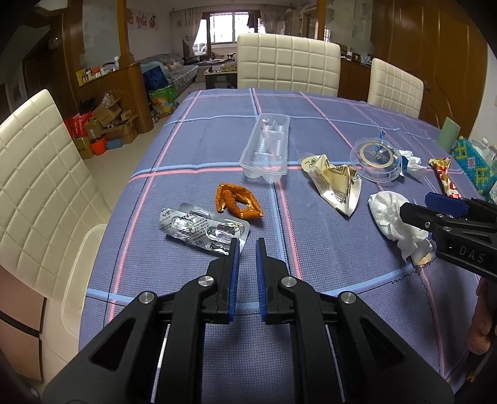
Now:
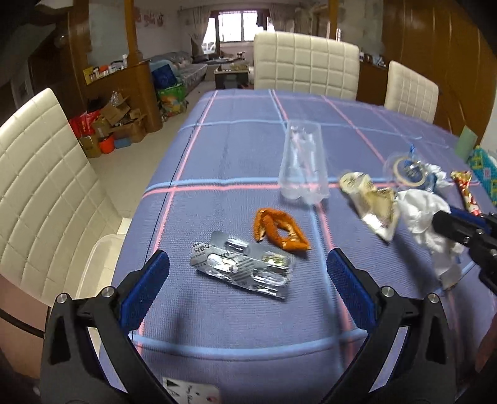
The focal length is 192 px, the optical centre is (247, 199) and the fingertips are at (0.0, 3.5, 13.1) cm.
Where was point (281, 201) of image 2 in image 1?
[245, 181]
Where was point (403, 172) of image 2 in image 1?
[369, 156]
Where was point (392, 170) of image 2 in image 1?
[358, 154]
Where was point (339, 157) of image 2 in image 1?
[308, 145]
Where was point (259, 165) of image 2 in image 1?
[231, 152]
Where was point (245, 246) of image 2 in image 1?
[207, 214]
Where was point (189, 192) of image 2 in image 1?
[167, 176]
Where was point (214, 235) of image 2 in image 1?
[182, 206]
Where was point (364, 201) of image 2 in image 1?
[322, 179]
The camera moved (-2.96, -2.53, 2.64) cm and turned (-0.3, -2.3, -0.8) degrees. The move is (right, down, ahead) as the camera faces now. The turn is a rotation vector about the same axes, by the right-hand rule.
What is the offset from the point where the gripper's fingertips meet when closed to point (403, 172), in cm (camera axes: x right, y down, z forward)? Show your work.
Match in image 1: (369, 156)
Lens distortion: too large to triangulate
Depth by eye ≈ 20.6 cm
Right of the camera ≈ 22.3 cm
Down from the camera ≈ -3.9 cm
From the fingertips = (right, down, depth) - fingertips = (22.3, -3.9, 20.6) - (0.0, 3.5, 13.1) = (22.3, -7.4, 7.5) cm
Is that point where the fingertips would close? no
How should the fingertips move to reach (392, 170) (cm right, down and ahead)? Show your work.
Match in image 1: (358, 154)
Lens distortion: too large to triangulate
Depth by eye ≈ 21.8 cm
Right of the camera ≈ 20.9 cm
Down from the camera ≈ -4.2 cm
From the fingertips = (right, down, depth) - fingertips = (20.9, -4.2, 21.8) - (0.0, 3.5, 13.1) = (20.9, -7.7, 8.7) cm
Is that point where the fingertips would close? no
